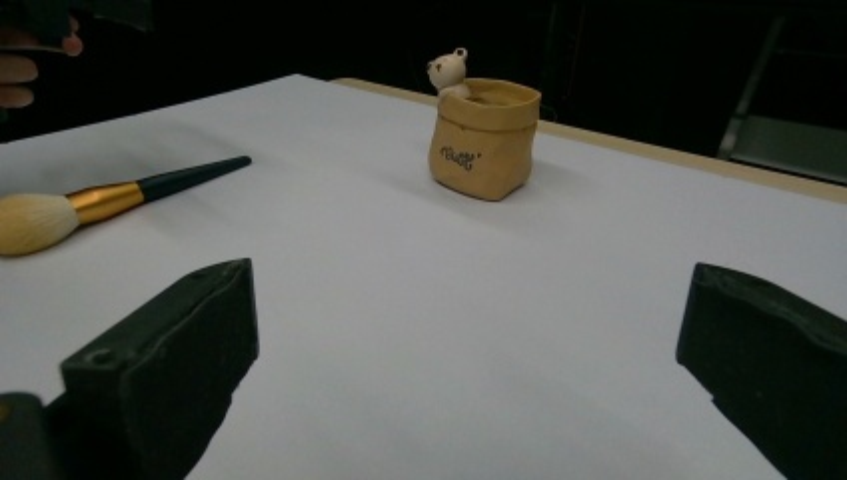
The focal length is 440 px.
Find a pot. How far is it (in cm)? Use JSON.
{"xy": [484, 137], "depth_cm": 31.8}
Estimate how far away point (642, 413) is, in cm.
18.8
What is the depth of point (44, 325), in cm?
23.9
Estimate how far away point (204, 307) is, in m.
0.07
